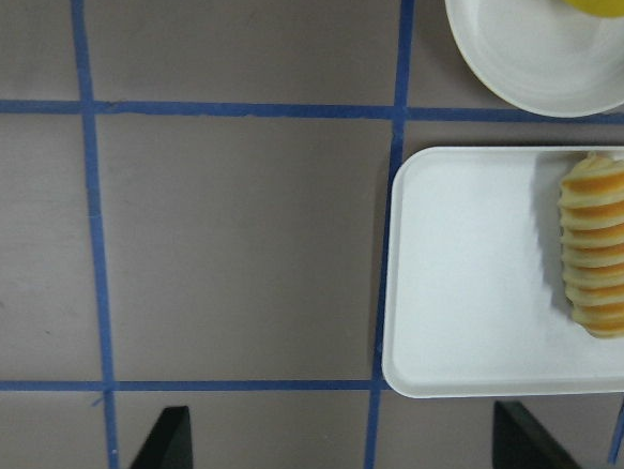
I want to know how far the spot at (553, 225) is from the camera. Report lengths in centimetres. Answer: 42.2 cm
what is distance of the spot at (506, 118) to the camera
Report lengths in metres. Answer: 0.397 m
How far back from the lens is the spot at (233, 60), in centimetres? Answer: 37.1 cm
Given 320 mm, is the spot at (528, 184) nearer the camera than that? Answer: No
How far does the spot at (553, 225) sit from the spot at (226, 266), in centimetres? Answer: 27.7 cm
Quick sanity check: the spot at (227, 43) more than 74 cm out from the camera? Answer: No
